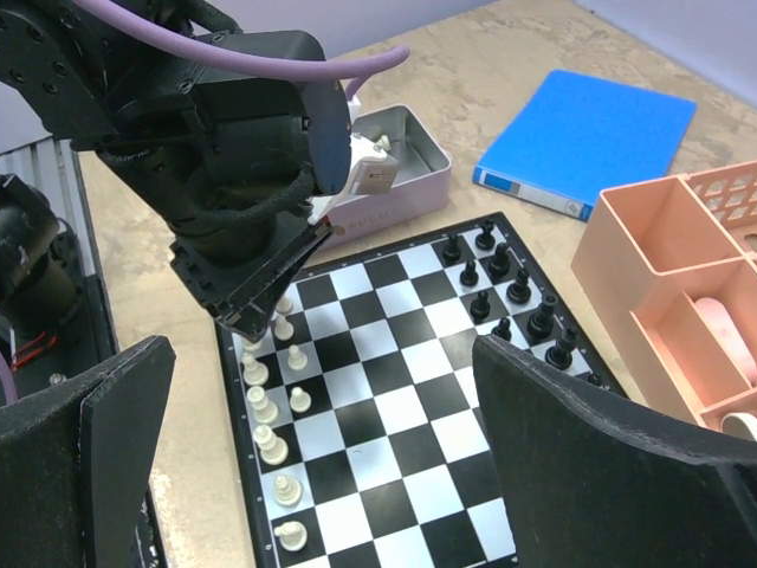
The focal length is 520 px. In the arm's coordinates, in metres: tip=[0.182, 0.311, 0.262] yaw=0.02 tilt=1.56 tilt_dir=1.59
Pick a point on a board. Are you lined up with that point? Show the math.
Board: pixel (402, 505)
Where the gripper would land if lowered vertically: (371, 536)
Gap right in the image ≈ 0.021 m
Gap up in the image ≈ 0.019 m
Image right, in the arm's axes = (cos(yaw), sin(yaw)) = (cos(0.02), sin(0.02)) = (1.000, 0.020)
Image up, in the arm's axes = (-sin(yaw), cos(yaw)) = (-0.020, 1.000)
Move = gap right · image right + gap up · image up = 0.021 · (1.000, 0.020) + 0.019 · (-0.020, 1.000) = (0.021, 0.019) m
Target = tip + move = (0.182, 0.311) + (0.021, 0.019) = (0.203, 0.330) m
Length of the move = √(0.021² + 0.019²) = 0.028 m
Lined up (within 0.02 m)? 0.028 ≥ 0.02, so no
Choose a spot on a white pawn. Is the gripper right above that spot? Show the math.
White pawn: pixel (266, 411)
Where the gripper would land if lowered vertically: (371, 536)
Gap right in the image ≈ -0.072 m
Gap up in the image ≈ 0.085 m
Image right, in the arm's axes = (cos(yaw), sin(yaw)) = (cos(0.02), sin(0.02)) = (1.000, 0.020)
Image up, in the arm's axes = (-sin(yaw), cos(yaw)) = (-0.020, 1.000)
Move = gap right · image right + gap up · image up = -0.072 · (1.000, 0.020) + 0.085 · (-0.020, 1.000) = (-0.074, 0.084) m
Target = tip + move = (0.182, 0.311) + (-0.074, 0.084) = (0.108, 0.395) m
Length of the move = √((-0.074)² + 0.084²) = 0.112 m
Lined up (within 0.02 m)? 0.112 ≥ 0.02, so no
